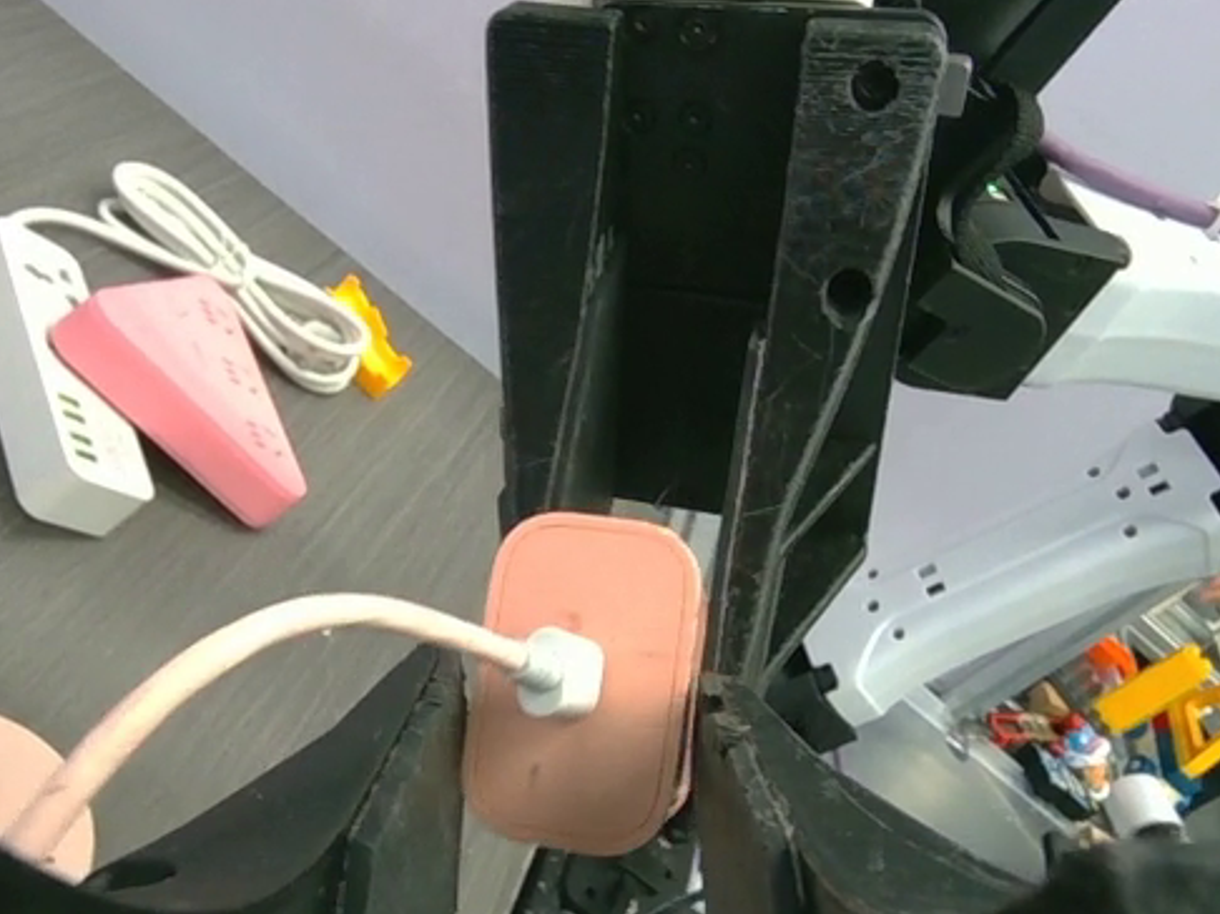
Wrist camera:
What distance is the white power strip @ (71, 448) from the camera at, in centimetres?
46.4 cm.
How much length does the pink power strip @ (151, 345) have, in centimetres?
12.8 cm.
How far are the white power strip @ (71, 448) and the pink power strip @ (151, 345) from each other, in centimetres?
7.2 cm.
distance from camera to the pink power strip @ (151, 345), in centimetres?
51.1 cm.
